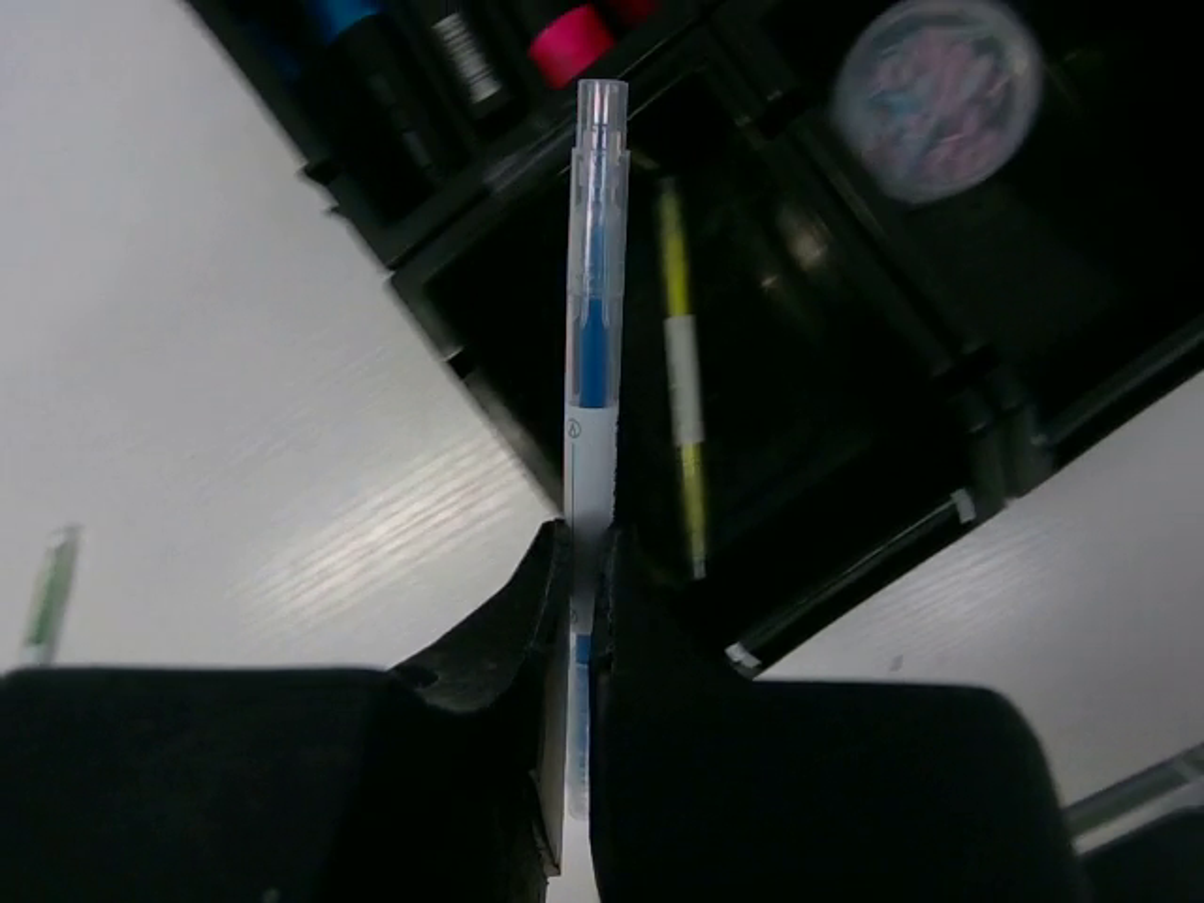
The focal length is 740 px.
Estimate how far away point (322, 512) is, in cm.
31.0
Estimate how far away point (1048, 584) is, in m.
0.283
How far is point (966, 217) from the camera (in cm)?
27.6
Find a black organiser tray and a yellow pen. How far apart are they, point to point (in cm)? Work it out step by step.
Black organiser tray: pixel (1046, 273), depth ≈ 27.6 cm
Yellow pen: pixel (680, 318), depth ≈ 28.5 cm
Offset across the image ≈ 13.9 cm
Depth offset = 28.5 − 27.6 = 0.9 cm
Total distance = √(offset across the image² + depth offset²) = √(13.9² + 0.9²) = 13.9 cm
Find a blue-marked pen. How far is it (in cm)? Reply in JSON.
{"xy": [599, 155], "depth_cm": 12.2}
